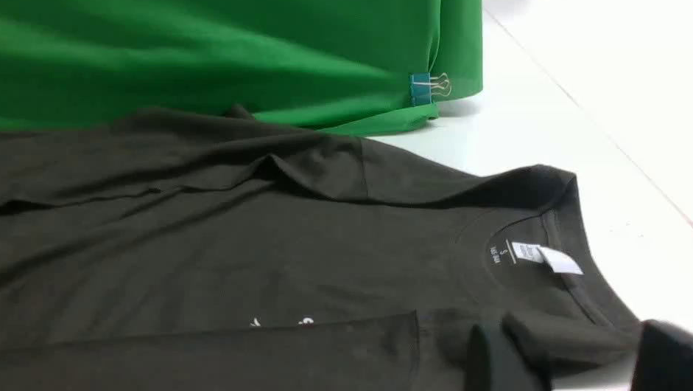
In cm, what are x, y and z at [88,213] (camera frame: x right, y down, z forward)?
(-20.5, 1.4, 52.7)

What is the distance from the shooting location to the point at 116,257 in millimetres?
476

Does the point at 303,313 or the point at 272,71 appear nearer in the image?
the point at 303,313

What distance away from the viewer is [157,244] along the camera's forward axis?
0.491 meters

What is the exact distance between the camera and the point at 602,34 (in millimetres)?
1003

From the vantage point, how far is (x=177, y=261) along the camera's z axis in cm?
47.2

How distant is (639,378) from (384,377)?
10.53 inches

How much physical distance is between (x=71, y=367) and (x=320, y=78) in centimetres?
38.2

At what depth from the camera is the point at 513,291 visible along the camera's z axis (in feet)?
1.425

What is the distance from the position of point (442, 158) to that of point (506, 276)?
0.193m

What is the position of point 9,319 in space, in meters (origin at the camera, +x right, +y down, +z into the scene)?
(-0.211, 0.077, 0.415)

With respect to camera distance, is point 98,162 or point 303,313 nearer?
point 303,313

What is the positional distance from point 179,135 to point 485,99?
0.339m

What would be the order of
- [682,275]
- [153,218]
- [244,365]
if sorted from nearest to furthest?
1. [244,365]
2. [682,275]
3. [153,218]

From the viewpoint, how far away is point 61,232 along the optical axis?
501 millimetres

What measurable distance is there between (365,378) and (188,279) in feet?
0.497

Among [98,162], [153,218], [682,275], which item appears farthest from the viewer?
[98,162]

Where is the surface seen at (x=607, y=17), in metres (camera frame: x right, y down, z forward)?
(0.423, -0.289, 1.102)

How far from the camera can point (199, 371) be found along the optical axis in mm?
374

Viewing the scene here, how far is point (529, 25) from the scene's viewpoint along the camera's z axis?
3.484ft

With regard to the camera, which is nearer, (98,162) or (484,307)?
(484,307)

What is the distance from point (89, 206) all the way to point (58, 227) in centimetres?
3.7

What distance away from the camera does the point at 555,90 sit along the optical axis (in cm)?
77.9
